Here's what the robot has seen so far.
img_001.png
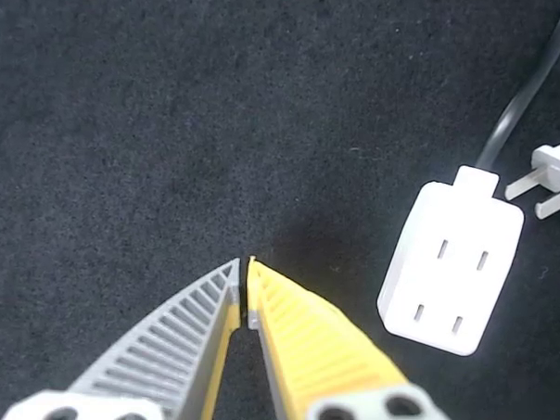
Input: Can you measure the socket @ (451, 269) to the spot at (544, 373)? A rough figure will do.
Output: 0.06 m
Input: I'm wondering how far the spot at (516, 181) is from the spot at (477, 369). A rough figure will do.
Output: 0.07 m
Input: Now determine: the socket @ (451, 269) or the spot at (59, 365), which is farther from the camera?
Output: the spot at (59, 365)
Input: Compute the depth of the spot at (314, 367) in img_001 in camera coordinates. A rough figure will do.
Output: 0.09 m
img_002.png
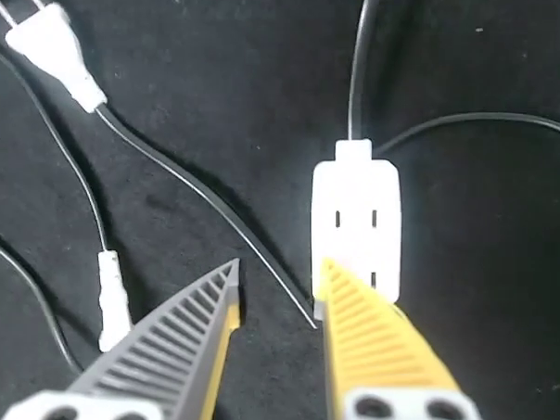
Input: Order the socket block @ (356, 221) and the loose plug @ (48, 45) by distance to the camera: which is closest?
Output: the socket block
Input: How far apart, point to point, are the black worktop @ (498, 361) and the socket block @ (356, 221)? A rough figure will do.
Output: 0.08 m
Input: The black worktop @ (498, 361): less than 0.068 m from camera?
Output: no
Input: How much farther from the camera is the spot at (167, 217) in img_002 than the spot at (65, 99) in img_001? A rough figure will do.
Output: 0.03 m
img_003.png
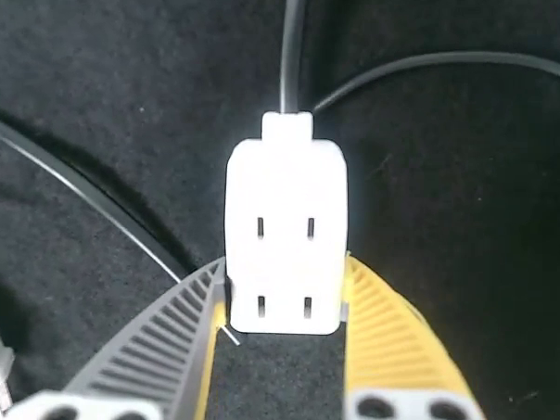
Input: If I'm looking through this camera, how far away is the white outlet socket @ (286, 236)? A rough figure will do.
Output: 0.10 m
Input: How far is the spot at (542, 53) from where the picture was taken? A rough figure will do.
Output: 0.11 m
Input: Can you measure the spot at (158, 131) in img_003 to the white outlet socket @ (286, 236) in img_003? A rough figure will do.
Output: 0.05 m
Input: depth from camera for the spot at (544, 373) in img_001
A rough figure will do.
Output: 0.15 m
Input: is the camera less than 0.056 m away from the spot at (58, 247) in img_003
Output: no
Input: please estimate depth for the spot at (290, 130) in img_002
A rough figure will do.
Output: 0.16 m
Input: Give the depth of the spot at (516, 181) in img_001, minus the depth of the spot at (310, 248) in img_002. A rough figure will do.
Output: -0.03 m
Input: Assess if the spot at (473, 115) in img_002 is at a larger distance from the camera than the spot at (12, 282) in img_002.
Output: no
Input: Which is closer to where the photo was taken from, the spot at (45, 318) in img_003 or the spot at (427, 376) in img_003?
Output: the spot at (427, 376) in img_003
